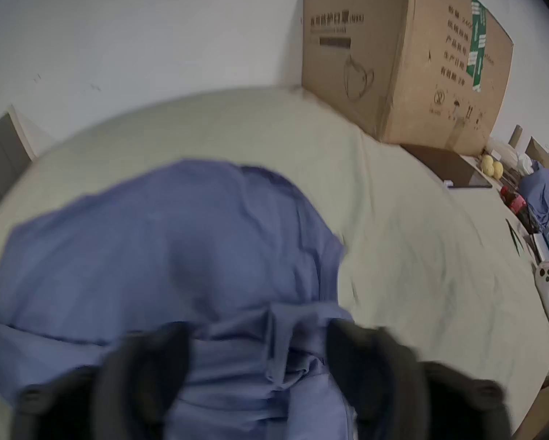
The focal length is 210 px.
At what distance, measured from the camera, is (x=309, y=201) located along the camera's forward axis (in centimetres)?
24.7

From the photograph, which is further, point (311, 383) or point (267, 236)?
point (267, 236)

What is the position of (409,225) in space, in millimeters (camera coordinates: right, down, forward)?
(185, 5, 246)

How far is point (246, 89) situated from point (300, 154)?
22.95 inches

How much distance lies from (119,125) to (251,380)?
31.88 inches

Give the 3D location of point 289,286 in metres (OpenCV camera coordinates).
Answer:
(0.014, 0.061, 0.186)

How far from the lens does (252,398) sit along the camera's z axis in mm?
131

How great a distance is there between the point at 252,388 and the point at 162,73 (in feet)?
3.315

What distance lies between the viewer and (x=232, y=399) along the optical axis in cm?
12.9

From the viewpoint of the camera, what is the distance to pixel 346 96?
507 mm

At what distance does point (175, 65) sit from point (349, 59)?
66.8 cm

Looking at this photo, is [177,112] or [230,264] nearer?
[230,264]

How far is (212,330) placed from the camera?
171 millimetres

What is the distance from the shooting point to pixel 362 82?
42.1cm

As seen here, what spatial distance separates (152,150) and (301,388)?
0.466 meters

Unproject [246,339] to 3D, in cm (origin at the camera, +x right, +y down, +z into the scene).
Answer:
(-2.5, 11.0, 16.9)

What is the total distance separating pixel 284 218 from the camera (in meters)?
0.228

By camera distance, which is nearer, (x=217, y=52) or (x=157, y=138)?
(x=157, y=138)

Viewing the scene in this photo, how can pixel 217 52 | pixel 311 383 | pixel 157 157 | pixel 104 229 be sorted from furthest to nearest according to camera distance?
pixel 217 52 → pixel 157 157 → pixel 104 229 → pixel 311 383

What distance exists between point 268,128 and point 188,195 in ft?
0.870

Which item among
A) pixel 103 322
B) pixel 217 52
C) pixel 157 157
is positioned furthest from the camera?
pixel 217 52

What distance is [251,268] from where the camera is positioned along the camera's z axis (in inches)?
7.57

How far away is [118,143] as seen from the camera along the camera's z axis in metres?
0.422
